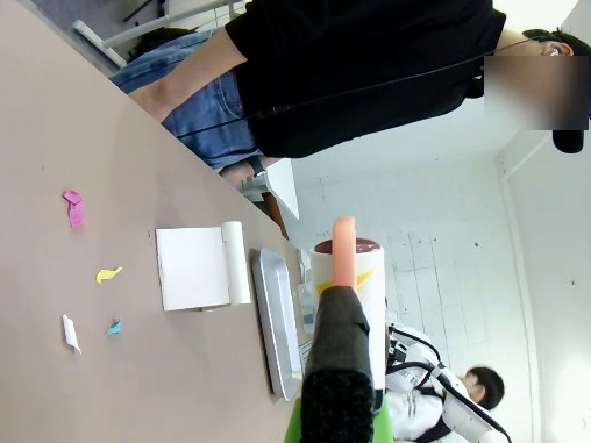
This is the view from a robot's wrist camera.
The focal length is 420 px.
Estimate the true distance between the person at (340, 69) and the stand at (194, 270). Give it in centimetres. Answer: 44.0
How wide is the stand where the fingers would close on it? Give it in centimetres. Answer: 11.2
Which is closer to the camera if you compare the stand and the table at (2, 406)? Answer: table
